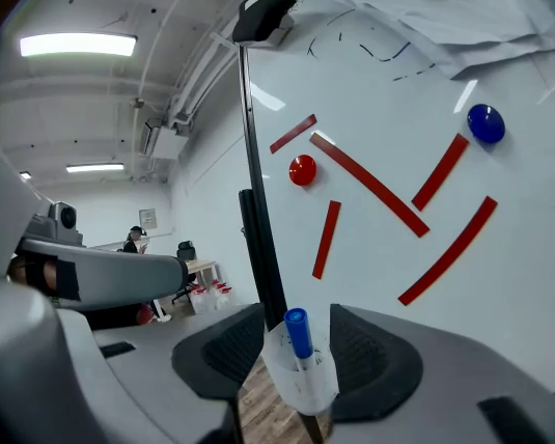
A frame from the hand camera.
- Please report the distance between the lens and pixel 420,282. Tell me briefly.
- About 8.5 centimeters.
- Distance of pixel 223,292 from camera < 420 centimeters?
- yes
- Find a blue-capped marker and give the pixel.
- 297,334
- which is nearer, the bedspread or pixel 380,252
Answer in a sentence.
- I can't find the bedspread in this picture.
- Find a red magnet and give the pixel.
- 302,170
